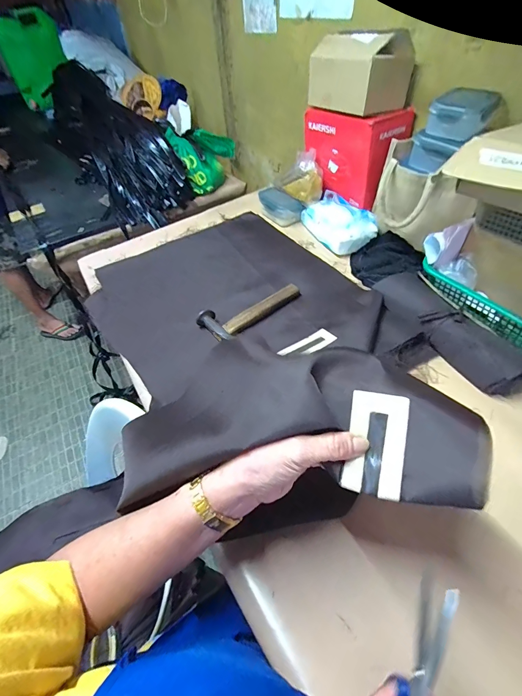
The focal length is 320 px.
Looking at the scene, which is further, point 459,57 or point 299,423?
point 459,57

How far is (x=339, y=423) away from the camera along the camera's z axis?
0.260 meters

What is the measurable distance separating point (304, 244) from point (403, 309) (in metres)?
0.330

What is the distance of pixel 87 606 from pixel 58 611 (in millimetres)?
32

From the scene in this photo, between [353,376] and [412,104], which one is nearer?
[353,376]

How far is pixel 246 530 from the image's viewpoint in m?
0.394

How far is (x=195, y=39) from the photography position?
1.410 meters

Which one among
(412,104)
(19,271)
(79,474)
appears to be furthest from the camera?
(19,271)

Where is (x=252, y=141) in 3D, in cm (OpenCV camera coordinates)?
(-3.5, -87.3, 136.4)

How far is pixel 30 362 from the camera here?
1.823m

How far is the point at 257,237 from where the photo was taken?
82.0 centimetres

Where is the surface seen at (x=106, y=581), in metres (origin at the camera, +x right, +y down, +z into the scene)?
(-0.129, 0.195, 0.269)

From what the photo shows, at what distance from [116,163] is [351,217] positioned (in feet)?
2.870

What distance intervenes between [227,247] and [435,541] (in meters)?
0.676

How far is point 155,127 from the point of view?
109.5 centimetres

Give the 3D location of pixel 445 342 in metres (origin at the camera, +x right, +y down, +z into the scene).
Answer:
(0.308, -0.010, 0.539)

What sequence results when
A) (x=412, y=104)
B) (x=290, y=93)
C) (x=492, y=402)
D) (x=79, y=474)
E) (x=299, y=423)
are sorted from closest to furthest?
1. (x=299, y=423)
2. (x=492, y=402)
3. (x=412, y=104)
4. (x=290, y=93)
5. (x=79, y=474)

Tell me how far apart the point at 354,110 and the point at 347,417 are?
747 mm

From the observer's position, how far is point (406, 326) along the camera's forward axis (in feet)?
1.912

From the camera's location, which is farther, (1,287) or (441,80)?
(1,287)

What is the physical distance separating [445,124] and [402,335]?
1.290 feet

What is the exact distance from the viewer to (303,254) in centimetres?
77.6

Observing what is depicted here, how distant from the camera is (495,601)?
346 millimetres
